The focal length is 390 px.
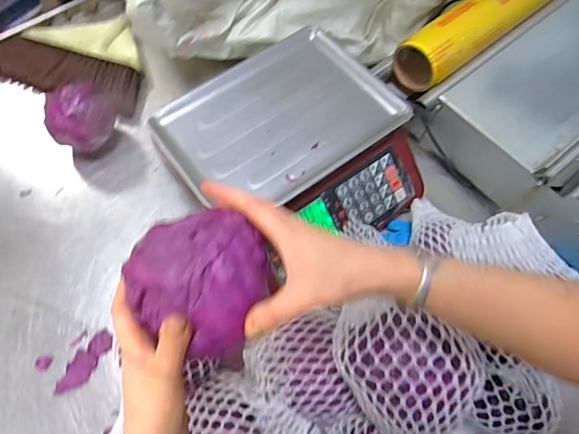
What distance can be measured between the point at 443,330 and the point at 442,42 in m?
0.474

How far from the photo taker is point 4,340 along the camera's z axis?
53.8cm

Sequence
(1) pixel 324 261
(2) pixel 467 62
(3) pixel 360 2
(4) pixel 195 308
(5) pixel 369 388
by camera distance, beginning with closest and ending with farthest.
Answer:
1. (4) pixel 195 308
2. (1) pixel 324 261
3. (5) pixel 369 388
4. (2) pixel 467 62
5. (3) pixel 360 2

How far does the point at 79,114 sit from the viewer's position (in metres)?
0.593

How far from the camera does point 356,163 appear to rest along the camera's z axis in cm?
58.0

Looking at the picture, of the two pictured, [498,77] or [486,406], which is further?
[498,77]

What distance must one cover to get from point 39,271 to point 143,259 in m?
0.415

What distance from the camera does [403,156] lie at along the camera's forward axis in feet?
2.035

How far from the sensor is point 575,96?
60.7 cm

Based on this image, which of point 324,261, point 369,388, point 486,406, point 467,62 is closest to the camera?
point 324,261

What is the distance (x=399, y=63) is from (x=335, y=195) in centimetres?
30.8

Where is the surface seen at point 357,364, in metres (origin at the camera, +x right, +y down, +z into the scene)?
(0.067, 0.148, 0.405)

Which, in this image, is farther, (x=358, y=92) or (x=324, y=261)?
(x=358, y=92)

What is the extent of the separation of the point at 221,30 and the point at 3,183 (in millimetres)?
463

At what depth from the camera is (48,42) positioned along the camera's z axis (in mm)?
727

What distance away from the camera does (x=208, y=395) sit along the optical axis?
0.454m

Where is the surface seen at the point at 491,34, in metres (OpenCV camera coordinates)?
(0.335, -0.307, 0.680)

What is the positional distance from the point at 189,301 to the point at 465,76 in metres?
0.590

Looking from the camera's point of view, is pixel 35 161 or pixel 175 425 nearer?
pixel 175 425

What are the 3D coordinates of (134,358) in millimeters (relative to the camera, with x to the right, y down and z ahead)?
(-119, 108, 292)

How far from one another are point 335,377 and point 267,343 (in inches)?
3.52

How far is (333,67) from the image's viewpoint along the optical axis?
614 mm

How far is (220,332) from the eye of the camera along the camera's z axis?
28.5 cm
